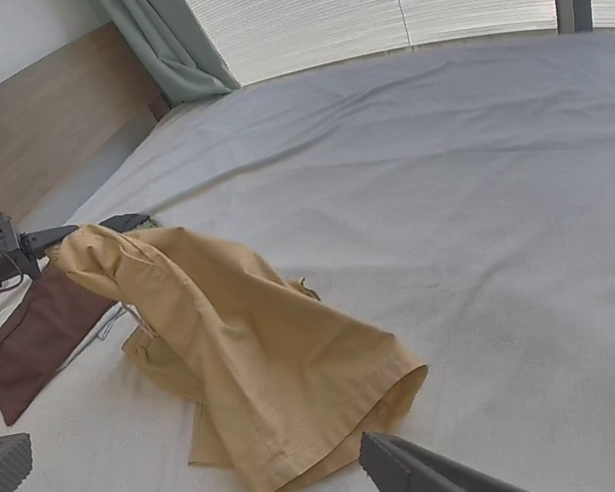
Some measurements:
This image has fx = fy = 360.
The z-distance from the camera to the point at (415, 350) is 39.8 cm.
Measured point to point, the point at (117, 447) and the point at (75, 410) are 11.9 cm apart.
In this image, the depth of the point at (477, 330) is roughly 39.3 cm.
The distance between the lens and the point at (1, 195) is 79.9 cm.
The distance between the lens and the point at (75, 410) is 43.2 cm.
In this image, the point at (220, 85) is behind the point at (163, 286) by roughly 94.4 cm.
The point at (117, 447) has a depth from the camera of 37.9 cm.
